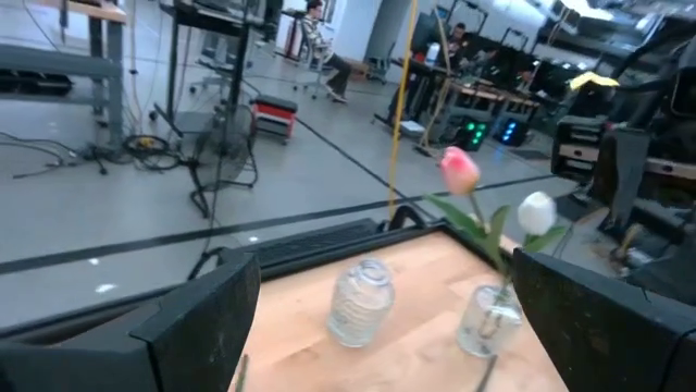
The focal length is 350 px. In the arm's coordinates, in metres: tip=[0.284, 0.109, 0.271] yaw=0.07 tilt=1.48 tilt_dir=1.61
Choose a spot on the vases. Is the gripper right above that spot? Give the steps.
Vases: at (359, 303)
Spot straight below the gripper: below the image
Error right in the image ≈ 0.071 m
Error up in the image ≈ 0.222 m
Image right, in the arm's axes = (cos(yaw), sin(yaw)) = (cos(0.07), sin(0.07)) = (0.998, 0.070)
Image up, in the arm's axes = (-sin(yaw), cos(yaw)) = (-0.070, 0.998)
Move = error right * image right + error up * image up = 0.071 * (0.998, 0.070) + 0.222 * (-0.070, 0.998) = (0.055, 0.227) m
Goal = tip + move = (0.284, 0.109) + (0.055, 0.227) = (0.339, 0.336) m
Length of the move = sqrt(0.055^2 + 0.227^2) = 0.234 m
Lined up (within 0.02 m)? 0.234 >= 0.02, so no
